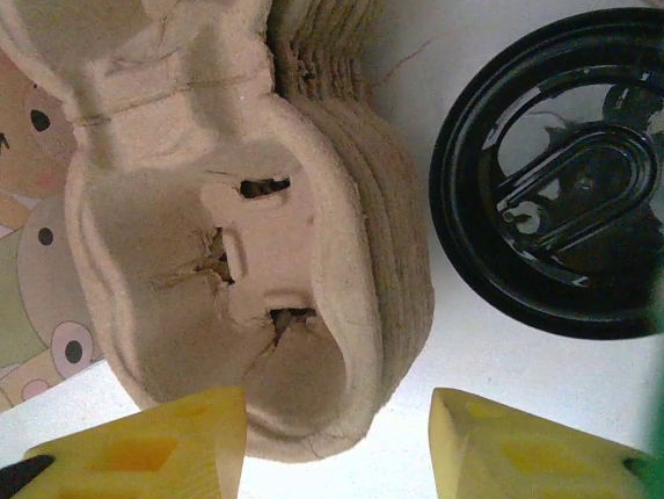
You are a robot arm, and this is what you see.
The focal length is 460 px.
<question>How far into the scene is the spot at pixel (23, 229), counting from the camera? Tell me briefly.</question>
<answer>The depth of the spot at pixel (23, 229) is 14.9 centimetres.</answer>
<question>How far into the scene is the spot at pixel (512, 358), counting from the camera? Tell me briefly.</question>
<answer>The depth of the spot at pixel (512, 358) is 18.8 centimetres.</answer>
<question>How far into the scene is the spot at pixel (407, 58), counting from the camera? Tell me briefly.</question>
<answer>The depth of the spot at pixel (407, 58) is 17.8 centimetres.</answer>
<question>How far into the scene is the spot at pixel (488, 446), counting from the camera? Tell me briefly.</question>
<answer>The depth of the spot at pixel (488, 446) is 6.8 centimetres.</answer>
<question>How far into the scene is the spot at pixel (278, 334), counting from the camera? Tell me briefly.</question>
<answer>The depth of the spot at pixel (278, 334) is 17.5 centimetres.</answer>
